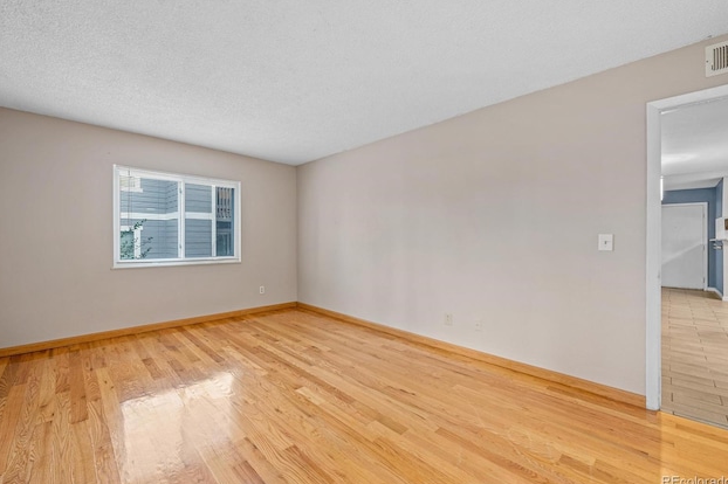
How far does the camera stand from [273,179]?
517cm

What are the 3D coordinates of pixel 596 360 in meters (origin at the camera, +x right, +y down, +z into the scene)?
(1.74, 0.89, 2.37)

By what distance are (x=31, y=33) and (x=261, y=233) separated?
10.9ft

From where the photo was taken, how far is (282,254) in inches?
208

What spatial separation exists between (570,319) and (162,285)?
453 centimetres

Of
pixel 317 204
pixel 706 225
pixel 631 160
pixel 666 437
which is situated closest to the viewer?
pixel 666 437

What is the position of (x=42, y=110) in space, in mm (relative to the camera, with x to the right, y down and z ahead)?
(-3212, -1314, 3115)

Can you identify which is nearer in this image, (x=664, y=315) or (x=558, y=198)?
(x=558, y=198)

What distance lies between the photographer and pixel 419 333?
3.57 meters

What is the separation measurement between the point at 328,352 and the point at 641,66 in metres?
3.45

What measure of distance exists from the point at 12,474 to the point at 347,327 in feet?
9.85

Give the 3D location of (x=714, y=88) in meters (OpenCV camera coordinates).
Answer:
(2.18, -0.96, 1.96)

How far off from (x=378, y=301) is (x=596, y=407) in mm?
2401

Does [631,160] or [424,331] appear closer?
[631,160]

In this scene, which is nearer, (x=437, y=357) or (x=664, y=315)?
(x=437, y=357)

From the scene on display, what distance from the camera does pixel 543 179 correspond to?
104 inches

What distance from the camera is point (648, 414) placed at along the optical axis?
207 centimetres

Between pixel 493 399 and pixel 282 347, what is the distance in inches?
81.8

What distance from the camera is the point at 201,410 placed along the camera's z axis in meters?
2.09

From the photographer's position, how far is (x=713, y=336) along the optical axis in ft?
11.8

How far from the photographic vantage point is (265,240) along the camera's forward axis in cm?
506

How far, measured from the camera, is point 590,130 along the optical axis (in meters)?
2.42

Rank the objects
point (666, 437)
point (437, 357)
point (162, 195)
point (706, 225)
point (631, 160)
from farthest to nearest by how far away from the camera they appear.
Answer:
point (706, 225)
point (162, 195)
point (437, 357)
point (631, 160)
point (666, 437)
